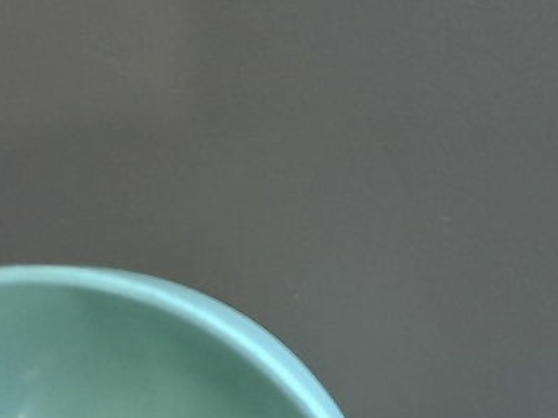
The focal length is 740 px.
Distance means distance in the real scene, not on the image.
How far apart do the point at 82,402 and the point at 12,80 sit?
0.09m

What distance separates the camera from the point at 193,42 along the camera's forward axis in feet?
0.62

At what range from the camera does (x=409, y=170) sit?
0.18 meters

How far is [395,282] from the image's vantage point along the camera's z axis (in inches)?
7.38

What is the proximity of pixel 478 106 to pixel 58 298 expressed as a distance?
0.368 ft

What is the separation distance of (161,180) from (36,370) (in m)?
0.06

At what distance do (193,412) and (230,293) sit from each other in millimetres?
31

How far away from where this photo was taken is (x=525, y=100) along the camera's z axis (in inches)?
7.00

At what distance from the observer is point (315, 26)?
0.604 ft

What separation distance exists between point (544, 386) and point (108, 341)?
0.11 meters

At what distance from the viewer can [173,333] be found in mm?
187

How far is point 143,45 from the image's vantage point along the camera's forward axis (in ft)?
0.63

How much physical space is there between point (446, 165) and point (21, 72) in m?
0.11

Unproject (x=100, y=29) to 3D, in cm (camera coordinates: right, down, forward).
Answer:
(-4.6, -4.7, 19.3)

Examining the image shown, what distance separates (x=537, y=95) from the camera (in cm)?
17.7

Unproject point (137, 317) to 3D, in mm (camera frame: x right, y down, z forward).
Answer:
(-35, 27, 186)

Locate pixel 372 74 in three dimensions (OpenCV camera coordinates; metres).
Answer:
(0.023, -0.034, 0.183)

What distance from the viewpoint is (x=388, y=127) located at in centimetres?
18.4
